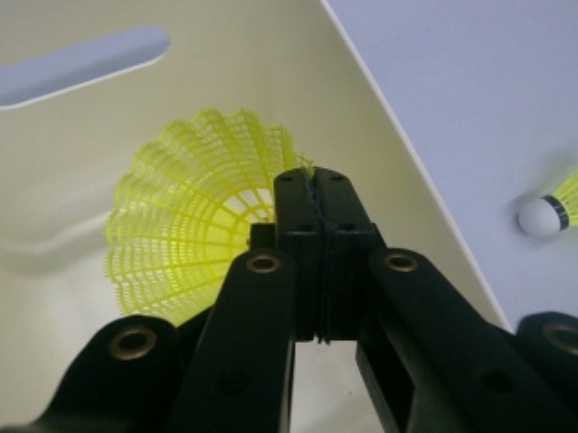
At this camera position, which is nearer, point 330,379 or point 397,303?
point 397,303

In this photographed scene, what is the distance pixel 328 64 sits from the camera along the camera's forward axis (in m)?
0.156

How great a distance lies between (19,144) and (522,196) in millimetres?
327

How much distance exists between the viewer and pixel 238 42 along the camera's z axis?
18.6 centimetres

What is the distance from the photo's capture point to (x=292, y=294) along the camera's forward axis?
0.235ft

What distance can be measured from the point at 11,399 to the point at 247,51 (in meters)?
0.229

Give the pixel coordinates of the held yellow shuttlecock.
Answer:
[187, 225]

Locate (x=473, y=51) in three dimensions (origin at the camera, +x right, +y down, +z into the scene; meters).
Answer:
(0.150, -0.134, 0.321)

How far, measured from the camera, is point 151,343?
0.061m

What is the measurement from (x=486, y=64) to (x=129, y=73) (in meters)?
0.277

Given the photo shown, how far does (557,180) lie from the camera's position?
0.304 meters

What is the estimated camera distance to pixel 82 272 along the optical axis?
23.8 cm

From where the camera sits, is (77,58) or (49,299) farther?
(77,58)

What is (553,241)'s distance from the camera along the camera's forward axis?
292mm

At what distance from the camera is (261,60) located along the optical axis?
0.631ft

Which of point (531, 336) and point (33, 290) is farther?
point (33, 290)

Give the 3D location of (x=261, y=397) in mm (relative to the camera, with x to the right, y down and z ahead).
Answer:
(-4, 23, 50)

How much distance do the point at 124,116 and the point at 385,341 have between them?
0.187 metres
